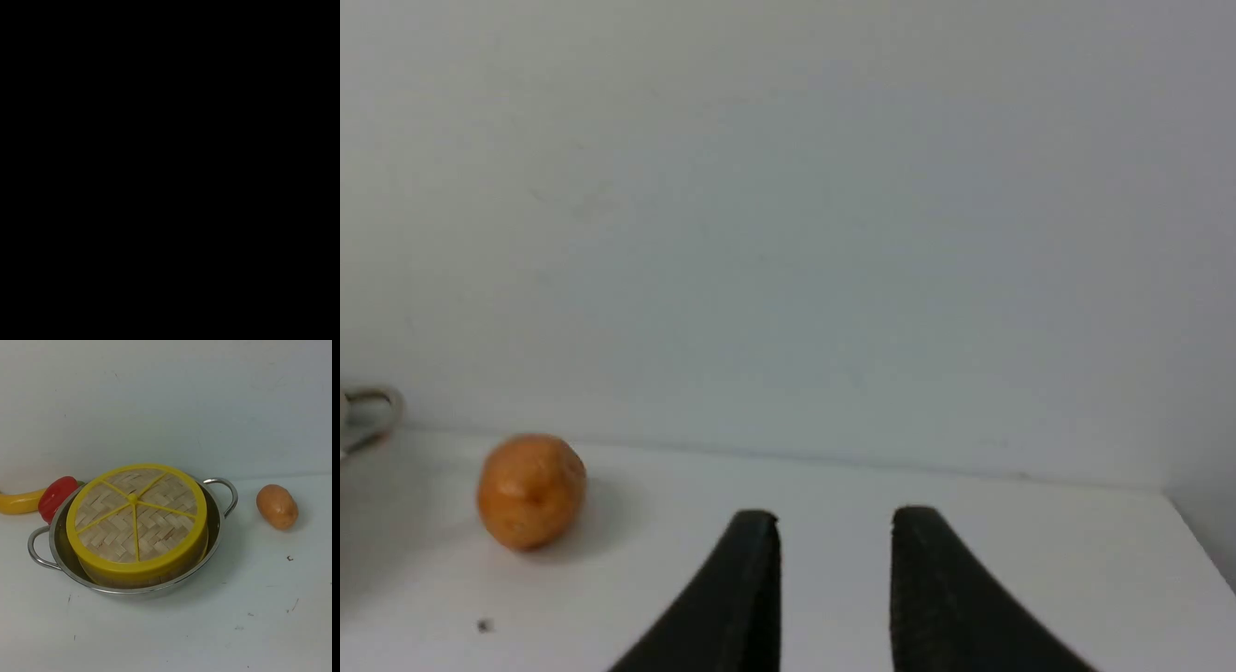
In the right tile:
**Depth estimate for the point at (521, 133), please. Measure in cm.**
55.6 centimetres or so.

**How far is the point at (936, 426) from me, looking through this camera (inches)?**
I'd estimate 24.4 inches.

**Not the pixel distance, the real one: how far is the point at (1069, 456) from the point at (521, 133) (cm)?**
Approximately 44.5 centimetres.

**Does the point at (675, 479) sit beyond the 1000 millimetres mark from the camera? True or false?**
False

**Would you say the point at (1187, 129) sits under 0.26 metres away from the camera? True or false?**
False

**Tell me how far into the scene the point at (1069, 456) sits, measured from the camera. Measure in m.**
Close to 0.621 metres.

